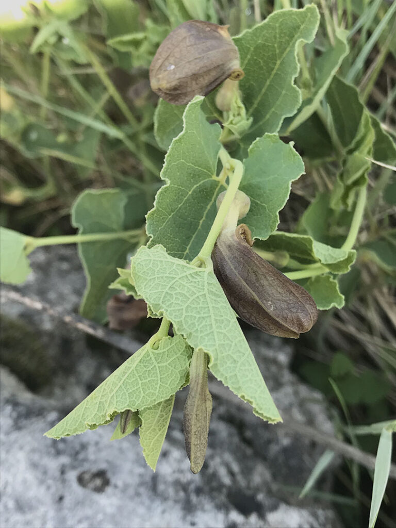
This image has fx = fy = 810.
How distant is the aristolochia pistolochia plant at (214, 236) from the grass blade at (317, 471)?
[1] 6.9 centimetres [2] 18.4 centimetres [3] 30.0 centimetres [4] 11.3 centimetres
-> [1]
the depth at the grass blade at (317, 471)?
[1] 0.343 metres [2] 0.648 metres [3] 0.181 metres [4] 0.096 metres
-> [3]
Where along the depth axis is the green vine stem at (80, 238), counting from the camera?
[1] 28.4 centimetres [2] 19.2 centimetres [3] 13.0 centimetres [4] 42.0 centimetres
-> [2]
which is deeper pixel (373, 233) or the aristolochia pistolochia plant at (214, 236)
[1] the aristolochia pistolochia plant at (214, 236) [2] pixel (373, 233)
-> [2]
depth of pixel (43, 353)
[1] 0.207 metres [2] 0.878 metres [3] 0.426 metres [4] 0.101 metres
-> [1]
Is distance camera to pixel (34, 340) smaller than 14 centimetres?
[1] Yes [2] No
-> [2]
